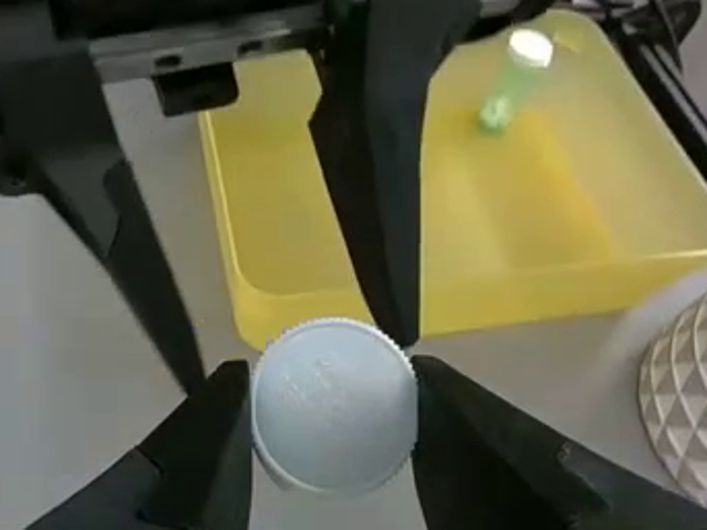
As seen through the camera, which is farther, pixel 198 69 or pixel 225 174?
pixel 225 174

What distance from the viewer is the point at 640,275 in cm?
34.9

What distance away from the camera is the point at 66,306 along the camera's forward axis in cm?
31.9

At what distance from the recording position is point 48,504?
0.27m

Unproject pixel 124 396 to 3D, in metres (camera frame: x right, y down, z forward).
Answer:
(-0.106, 0.061, 0.301)

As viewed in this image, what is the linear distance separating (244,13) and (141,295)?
0.07 metres

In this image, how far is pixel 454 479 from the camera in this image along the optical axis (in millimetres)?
90

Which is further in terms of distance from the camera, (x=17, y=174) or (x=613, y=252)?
(x=613, y=252)

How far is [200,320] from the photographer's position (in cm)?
33.2

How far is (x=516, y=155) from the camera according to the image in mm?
450

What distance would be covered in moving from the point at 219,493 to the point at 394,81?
103mm

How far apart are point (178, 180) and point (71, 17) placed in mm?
247

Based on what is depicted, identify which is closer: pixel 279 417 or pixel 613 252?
pixel 279 417

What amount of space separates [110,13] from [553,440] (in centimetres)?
12.1

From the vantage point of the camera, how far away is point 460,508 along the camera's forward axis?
0.289 feet

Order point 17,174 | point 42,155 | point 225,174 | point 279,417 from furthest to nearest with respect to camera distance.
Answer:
point 225,174
point 17,174
point 42,155
point 279,417

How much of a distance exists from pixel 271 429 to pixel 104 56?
0.09 m

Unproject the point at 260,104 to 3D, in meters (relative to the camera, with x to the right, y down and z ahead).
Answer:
(-0.058, -0.099, 0.413)

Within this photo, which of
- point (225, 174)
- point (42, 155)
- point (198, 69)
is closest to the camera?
point (42, 155)

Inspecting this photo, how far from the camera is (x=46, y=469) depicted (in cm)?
27.5

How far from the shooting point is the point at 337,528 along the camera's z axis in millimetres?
291

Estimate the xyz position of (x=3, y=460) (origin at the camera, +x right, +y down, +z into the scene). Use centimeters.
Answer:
(-15.1, 8.5, 27.3)
